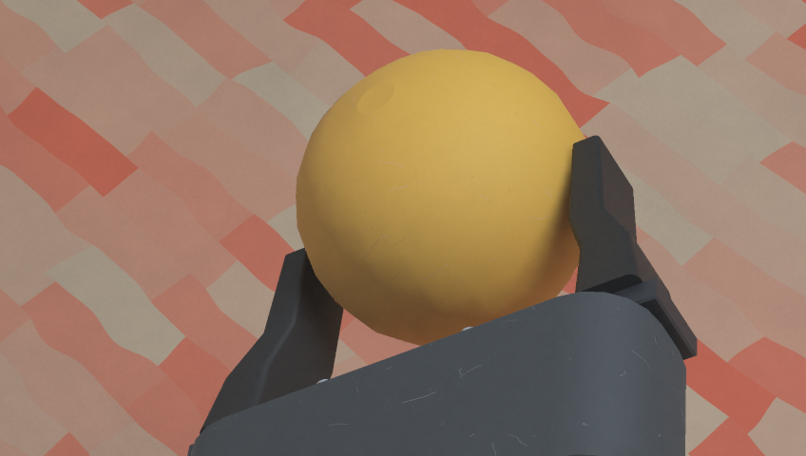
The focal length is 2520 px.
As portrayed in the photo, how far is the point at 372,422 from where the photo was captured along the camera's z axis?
0.49 m

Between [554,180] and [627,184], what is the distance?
0.02 metres

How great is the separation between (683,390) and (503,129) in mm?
76

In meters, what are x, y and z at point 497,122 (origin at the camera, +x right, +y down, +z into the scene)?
(0.020, -0.023, 0.536)

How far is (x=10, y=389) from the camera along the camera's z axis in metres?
0.79

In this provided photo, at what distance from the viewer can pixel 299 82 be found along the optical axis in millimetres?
858

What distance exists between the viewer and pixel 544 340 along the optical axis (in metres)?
0.48

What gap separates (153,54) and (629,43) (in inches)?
6.46

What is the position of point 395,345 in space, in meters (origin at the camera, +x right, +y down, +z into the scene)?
(-0.002, 0.037, 0.787)

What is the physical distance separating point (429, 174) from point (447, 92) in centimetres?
2.0

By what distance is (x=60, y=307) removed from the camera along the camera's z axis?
0.81 m

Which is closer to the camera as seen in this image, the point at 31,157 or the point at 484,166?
the point at 484,166

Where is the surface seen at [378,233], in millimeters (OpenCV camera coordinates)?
(-5, 1, 535)

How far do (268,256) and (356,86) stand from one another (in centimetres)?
26.0

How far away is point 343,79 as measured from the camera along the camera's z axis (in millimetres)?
857

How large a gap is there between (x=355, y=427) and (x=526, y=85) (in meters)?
0.10

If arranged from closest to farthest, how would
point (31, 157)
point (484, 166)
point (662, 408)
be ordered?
point (662, 408), point (484, 166), point (31, 157)

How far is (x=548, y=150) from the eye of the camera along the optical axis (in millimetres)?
540

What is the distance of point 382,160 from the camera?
53.5cm

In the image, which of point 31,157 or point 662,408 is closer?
point 662,408

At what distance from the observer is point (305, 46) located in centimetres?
86.8

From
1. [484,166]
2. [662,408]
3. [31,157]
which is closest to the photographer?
[662,408]

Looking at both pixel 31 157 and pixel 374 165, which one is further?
pixel 31 157
